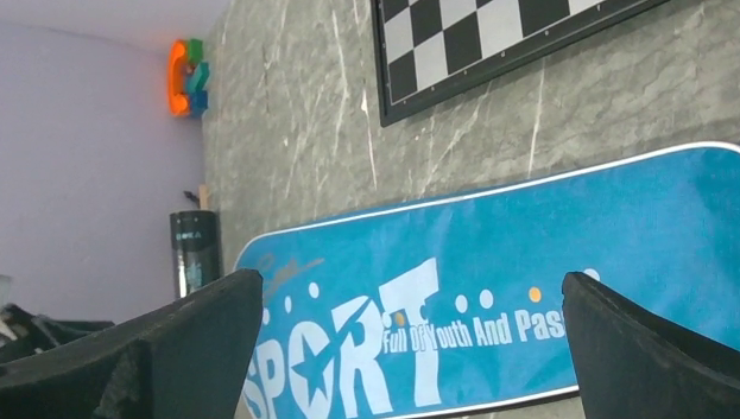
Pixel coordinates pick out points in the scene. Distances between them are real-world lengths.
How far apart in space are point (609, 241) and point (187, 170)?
0.842 m

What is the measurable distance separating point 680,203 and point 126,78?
3.062ft

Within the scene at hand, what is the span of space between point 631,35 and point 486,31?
98 millimetres

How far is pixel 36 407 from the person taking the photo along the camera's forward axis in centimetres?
6.9

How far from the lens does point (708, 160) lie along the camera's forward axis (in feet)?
0.710

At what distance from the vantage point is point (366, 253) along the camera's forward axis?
45.4 cm

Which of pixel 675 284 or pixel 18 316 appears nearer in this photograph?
pixel 675 284

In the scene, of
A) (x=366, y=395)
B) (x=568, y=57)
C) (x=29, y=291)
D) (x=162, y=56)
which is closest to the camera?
(x=568, y=57)

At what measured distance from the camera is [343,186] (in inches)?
21.22

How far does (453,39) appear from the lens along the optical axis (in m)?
0.370

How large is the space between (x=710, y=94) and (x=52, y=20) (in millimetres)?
936

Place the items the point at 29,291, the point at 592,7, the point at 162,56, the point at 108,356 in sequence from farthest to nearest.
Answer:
the point at 162,56 > the point at 29,291 > the point at 592,7 > the point at 108,356

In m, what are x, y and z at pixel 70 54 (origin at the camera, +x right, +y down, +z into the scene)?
(-0.484, -0.254, 0.898)

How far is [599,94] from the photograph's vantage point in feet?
0.964

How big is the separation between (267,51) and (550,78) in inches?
18.41

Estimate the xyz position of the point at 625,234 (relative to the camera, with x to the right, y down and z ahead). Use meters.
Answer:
(0.129, 0.013, 0.247)

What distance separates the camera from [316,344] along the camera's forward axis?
52.6cm

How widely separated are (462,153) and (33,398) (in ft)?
1.144

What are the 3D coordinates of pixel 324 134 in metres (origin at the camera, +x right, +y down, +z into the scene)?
(-0.047, -0.081, 0.571)

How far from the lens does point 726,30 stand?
23.5cm

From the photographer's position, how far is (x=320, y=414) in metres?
0.514

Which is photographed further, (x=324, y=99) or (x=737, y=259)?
(x=324, y=99)

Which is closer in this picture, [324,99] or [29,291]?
[324,99]
